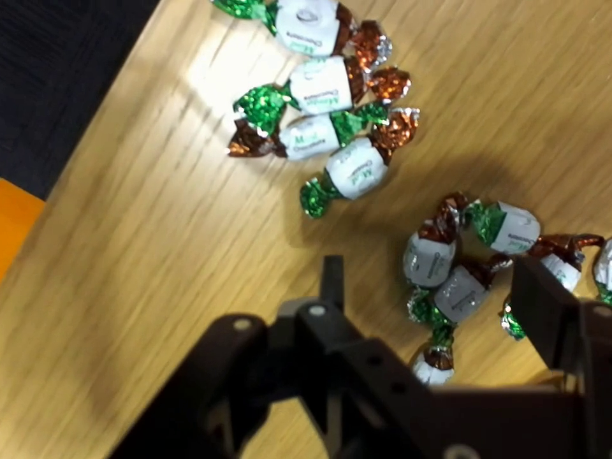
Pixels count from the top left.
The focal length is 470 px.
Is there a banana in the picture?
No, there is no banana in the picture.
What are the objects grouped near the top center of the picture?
They are candies in shiny green, white and brown twisted wrappers.
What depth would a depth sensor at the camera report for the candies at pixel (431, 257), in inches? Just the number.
7.9
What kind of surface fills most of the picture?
A light wooden surface
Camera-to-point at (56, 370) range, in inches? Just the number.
9.3
